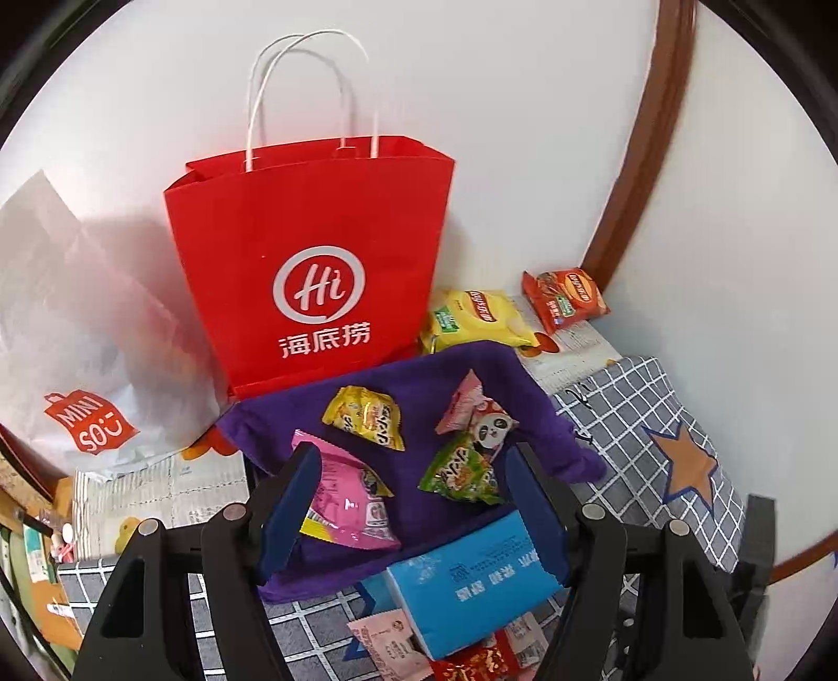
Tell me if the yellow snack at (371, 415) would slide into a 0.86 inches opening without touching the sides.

no

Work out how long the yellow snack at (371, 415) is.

2.9 inches

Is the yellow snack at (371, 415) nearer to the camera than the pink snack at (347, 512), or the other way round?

the pink snack

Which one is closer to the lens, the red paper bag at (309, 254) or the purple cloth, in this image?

the red paper bag

